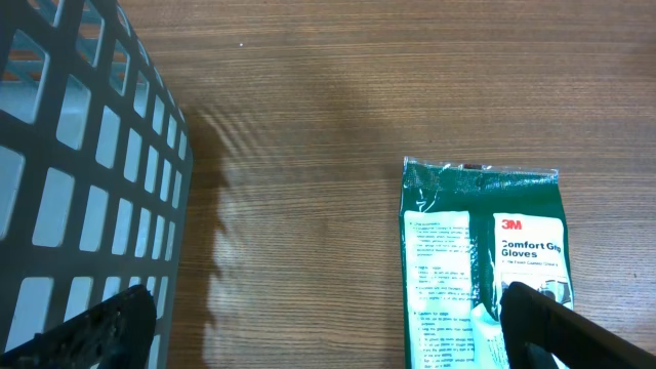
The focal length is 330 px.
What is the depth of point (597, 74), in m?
0.318
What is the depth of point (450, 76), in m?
0.318
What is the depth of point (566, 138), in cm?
29.9
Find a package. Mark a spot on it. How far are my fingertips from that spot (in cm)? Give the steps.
Where the fingertips would meet: pixel (326, 303), depth ≈ 9.5 cm
Package: pixel (482, 215), depth ≈ 26.7 cm
Ahead = object depth − fingertip depth = 26.7 − 9.5 = 17.2 cm
Right of the fingertips ≈ 12.3 cm
Down from the fingertips ≈ -0.9 cm
Straight-line distance = √(ahead² + right² + down²) = √(17.2² + 12.3² + (-0.9)²) = 21.2 cm
